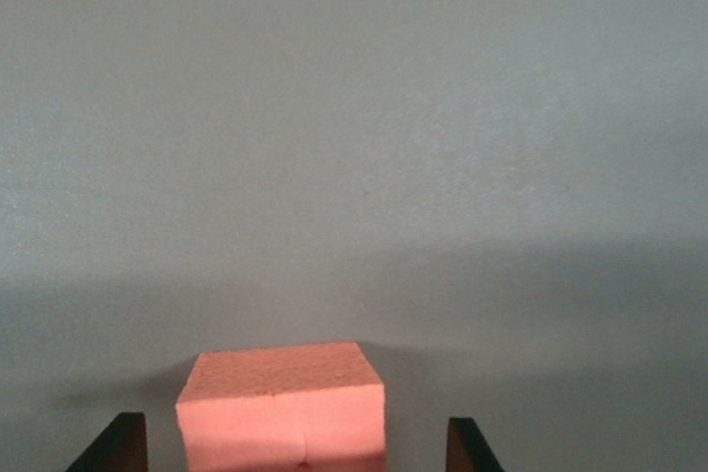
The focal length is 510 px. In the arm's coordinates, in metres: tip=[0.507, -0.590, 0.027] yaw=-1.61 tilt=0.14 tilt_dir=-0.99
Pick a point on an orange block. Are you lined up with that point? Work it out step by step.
Orange block: pixel (286, 452)
Going straight down, the gripper lands at: (297, 446)
Gap right in the image ≈ -0.004 m
Gap up in the image ≈ 0.007 m
Image right, in the arm's axes = (cos(yaw), sin(yaw)) = (cos(-1.61), sin(-1.61)) = (-0.039, -0.999)
Image up, in the arm's axes = (-sin(yaw), cos(yaw)) = (0.999, -0.039)
Move = gap right × image right + gap up × image up = -0.004 × (-0.039, -0.999) + 0.007 × (0.999, -0.039) = (0.007, 0.004) m
Goal = tip + move = (0.507, -0.590) + (0.007, 0.004) = (0.514, -0.586) m
Length of the move = √(0.007² + 0.004²) = 0.008 m
Lined up (within 0.02 m)? 0.008 < 0.02, so yes
